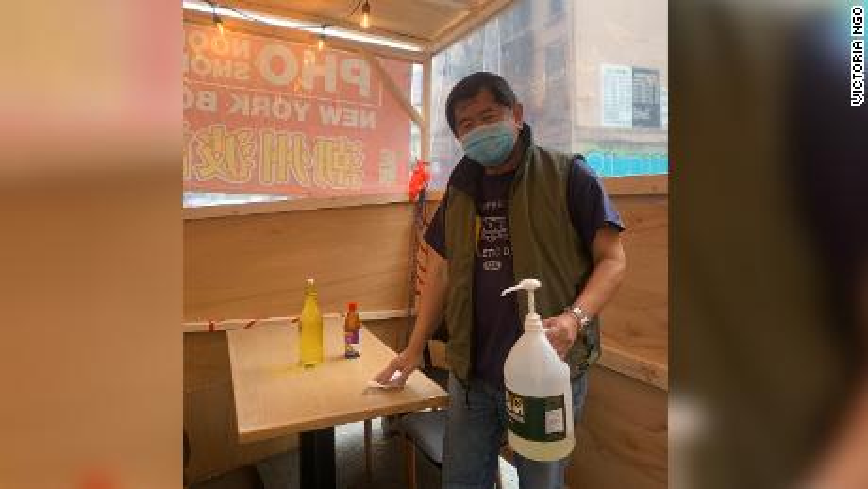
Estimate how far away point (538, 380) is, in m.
0.80
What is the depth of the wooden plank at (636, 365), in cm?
159.2
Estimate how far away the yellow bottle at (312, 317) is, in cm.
151.5
